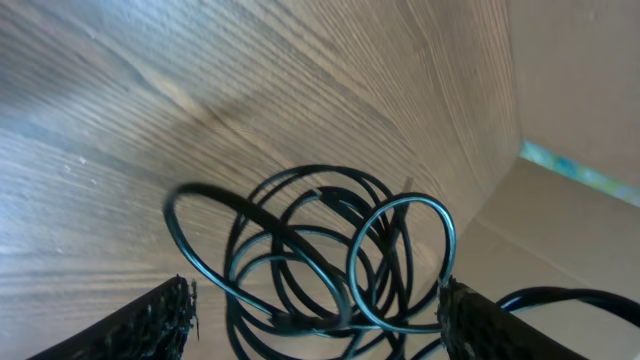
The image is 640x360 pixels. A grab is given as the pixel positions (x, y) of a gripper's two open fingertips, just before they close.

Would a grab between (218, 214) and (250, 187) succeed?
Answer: Yes

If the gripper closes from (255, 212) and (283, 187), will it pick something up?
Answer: No

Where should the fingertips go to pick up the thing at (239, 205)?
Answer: [[213, 210], [230, 180]]

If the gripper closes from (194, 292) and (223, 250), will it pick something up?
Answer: Yes

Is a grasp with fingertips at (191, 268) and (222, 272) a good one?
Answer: No

